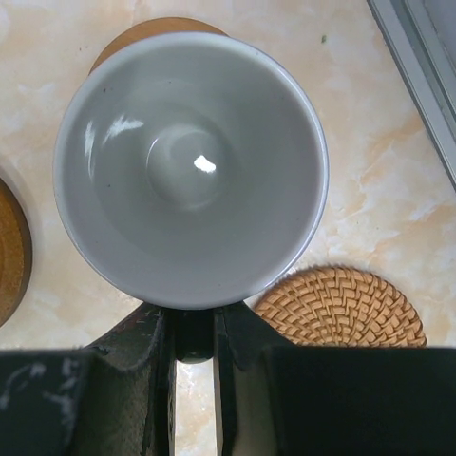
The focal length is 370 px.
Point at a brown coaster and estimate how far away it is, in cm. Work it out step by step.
Pixel: (326, 306)
Edges: (256, 307), (412, 307)
Size in pixels = 412 − 256 = 156 px
Real size ≈ 8.6 cm
Depth = focal length × real size ÷ size in pixels = 370 × 8.6 ÷ 156 = 20.4 cm
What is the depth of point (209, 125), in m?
0.131
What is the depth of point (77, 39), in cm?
17.9
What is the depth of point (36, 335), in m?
0.195
